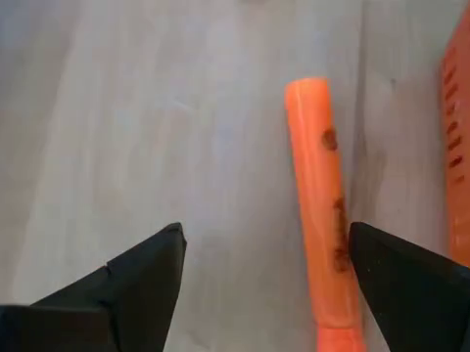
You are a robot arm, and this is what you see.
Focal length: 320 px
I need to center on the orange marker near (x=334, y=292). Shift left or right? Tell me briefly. Should be right.
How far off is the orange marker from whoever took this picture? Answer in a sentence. The camera is 4.4 inches from the orange marker.
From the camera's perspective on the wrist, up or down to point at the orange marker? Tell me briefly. Down, in the camera frame.
